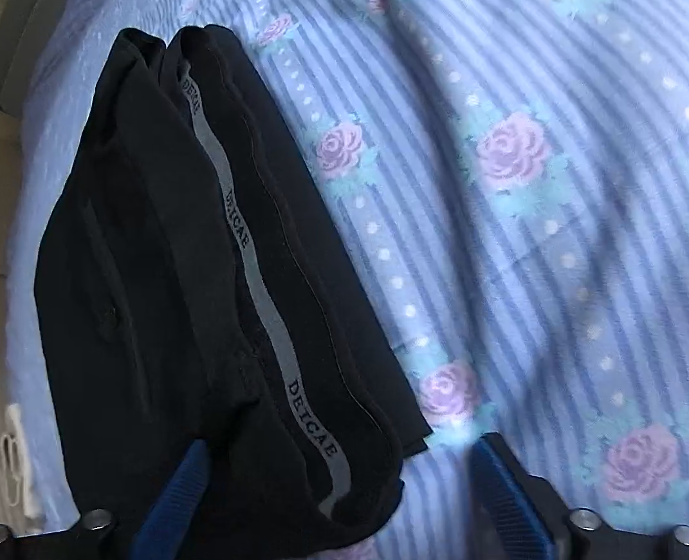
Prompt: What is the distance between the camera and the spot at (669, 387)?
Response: 6.2cm

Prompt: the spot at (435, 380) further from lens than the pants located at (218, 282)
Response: Nope

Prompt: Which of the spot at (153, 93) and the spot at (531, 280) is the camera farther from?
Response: The spot at (153, 93)

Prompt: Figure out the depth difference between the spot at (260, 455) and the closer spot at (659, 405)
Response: 4.3cm

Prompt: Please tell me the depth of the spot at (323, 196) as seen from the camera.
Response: 12.7cm

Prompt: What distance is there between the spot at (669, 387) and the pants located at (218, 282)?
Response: 13.0cm

